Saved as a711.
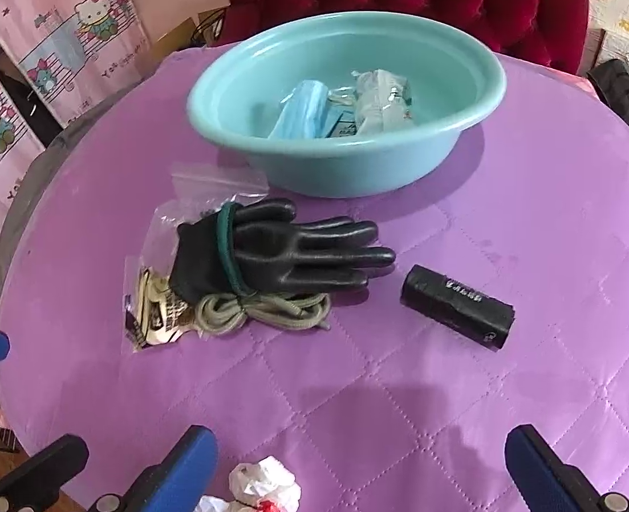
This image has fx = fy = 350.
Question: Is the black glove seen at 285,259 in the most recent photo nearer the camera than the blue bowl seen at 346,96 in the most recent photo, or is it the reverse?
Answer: the black glove

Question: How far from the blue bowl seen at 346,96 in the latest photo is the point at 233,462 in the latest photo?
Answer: 385 mm

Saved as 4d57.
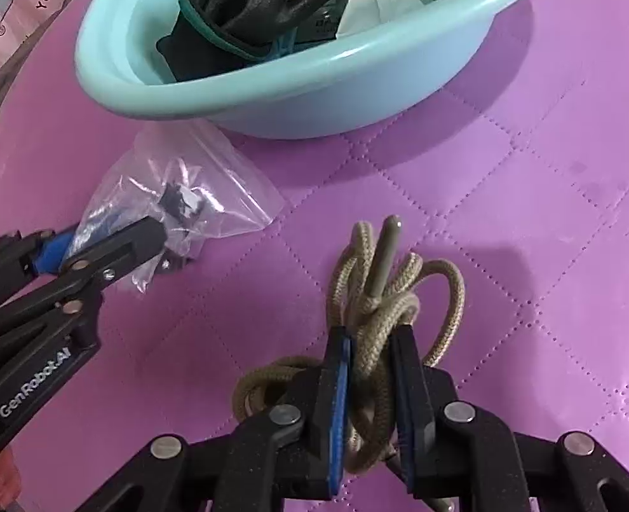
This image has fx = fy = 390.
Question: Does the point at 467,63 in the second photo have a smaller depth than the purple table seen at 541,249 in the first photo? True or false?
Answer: true

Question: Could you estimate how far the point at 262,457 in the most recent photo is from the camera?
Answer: 69 mm

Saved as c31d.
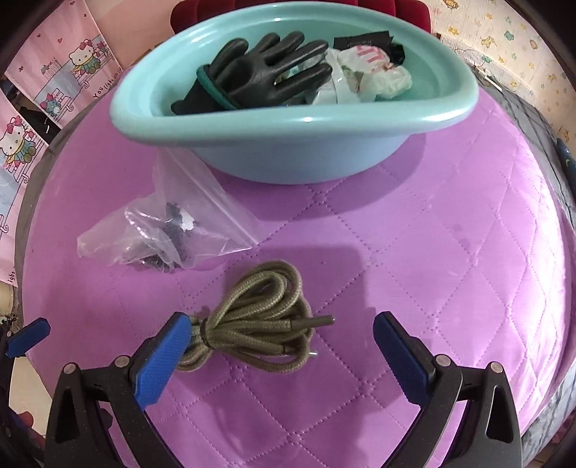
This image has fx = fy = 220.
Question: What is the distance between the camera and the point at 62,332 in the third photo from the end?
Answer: 291 mm

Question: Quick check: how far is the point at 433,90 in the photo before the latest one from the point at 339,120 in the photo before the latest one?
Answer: 51 mm

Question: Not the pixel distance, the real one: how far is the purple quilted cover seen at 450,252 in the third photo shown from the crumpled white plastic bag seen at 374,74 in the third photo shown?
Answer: 150 mm

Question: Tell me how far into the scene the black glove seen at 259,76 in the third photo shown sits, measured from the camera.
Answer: 117 mm

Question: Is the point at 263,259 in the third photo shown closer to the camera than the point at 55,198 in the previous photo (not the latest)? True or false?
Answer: true

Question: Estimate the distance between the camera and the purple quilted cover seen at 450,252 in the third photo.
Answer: 128 mm

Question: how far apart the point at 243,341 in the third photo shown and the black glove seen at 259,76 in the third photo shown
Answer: 168 mm

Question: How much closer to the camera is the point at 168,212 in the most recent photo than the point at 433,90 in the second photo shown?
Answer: 62 mm

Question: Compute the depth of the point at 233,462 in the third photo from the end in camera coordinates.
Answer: 204 mm

